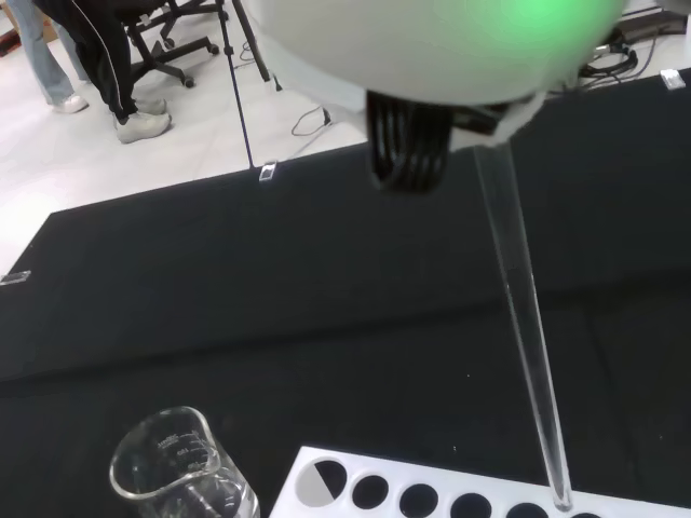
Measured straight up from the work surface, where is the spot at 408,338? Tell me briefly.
Its height is 0 mm.
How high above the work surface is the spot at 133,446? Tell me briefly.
It's 88 mm up.
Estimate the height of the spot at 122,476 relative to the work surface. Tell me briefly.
It's 87 mm up.
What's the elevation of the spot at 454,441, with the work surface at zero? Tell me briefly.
It's 0 mm up.
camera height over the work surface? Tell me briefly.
It's 414 mm up.
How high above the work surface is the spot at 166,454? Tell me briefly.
It's 64 mm up.
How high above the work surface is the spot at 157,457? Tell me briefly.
It's 66 mm up.
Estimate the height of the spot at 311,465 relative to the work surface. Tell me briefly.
Its height is 86 mm.
